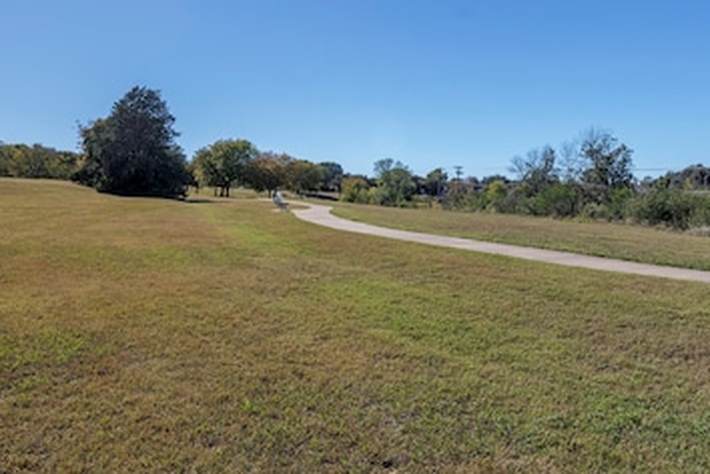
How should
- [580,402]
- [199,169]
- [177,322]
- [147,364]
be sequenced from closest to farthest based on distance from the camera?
1. [580,402]
2. [147,364]
3. [177,322]
4. [199,169]

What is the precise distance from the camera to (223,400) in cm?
427

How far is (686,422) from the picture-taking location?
3.34m

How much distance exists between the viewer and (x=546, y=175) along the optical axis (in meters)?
45.1

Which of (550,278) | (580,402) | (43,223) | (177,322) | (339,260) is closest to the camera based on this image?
(580,402)

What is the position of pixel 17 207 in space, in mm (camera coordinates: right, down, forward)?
(-13588, -1345, 25474)

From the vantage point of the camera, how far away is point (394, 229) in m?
17.7

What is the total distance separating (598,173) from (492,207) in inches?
479

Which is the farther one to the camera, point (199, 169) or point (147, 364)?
point (199, 169)

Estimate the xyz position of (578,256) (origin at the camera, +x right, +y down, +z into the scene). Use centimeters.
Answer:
(486, 43, 1061)

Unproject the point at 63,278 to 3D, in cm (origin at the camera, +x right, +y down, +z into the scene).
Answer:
(-422, 58, 912)

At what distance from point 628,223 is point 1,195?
33502mm

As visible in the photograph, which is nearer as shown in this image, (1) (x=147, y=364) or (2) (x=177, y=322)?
(1) (x=147, y=364)

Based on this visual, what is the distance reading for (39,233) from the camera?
1503 centimetres

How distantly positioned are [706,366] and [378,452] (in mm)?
3088

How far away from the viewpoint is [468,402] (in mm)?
3935

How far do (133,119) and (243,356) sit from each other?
4498cm

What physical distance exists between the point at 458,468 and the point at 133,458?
1914 mm

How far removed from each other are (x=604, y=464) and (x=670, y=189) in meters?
28.0

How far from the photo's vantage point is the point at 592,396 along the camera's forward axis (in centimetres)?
384

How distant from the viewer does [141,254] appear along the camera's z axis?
1160 cm

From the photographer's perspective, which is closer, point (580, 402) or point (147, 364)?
point (580, 402)

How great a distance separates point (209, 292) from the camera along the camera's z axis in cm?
796
